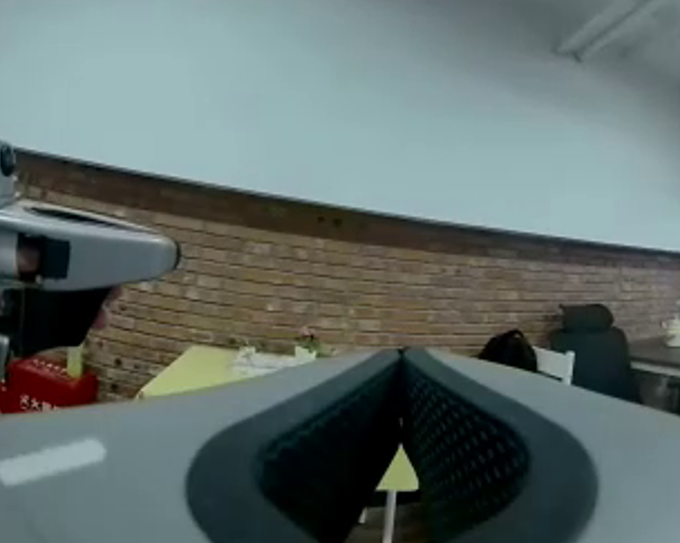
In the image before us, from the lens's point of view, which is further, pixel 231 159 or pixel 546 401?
pixel 231 159

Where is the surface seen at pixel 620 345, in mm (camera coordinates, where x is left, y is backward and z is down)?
(-1516, -1525, 502)

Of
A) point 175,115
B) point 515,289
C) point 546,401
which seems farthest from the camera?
point 515,289

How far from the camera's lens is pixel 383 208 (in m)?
1.487

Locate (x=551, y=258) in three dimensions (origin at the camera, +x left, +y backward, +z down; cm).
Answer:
(-123.8, -176.9, -3.2)

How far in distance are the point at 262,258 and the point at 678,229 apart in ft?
9.693

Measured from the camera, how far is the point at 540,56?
1628 millimetres

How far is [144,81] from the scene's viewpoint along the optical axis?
4.338 ft

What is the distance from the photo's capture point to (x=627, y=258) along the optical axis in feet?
6.159

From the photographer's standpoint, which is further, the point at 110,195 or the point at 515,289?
the point at 515,289

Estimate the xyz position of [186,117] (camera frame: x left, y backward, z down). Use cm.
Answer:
(69.7, -135.7, -63.7)

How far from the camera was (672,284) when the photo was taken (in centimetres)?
196.2

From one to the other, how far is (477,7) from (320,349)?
216.9cm

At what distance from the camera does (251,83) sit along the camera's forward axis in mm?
1389

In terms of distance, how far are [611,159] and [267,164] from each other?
7.096ft

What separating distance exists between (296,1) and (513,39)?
1.364 m

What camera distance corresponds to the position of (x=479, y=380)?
88 millimetres

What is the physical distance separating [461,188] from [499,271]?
0.527m

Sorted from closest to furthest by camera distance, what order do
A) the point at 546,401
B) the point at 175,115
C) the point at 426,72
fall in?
the point at 546,401 < the point at 175,115 < the point at 426,72

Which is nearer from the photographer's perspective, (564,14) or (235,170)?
(235,170)

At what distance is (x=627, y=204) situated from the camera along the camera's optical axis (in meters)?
1.731

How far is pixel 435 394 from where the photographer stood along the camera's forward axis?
0.307 feet

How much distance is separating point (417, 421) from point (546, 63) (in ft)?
7.963
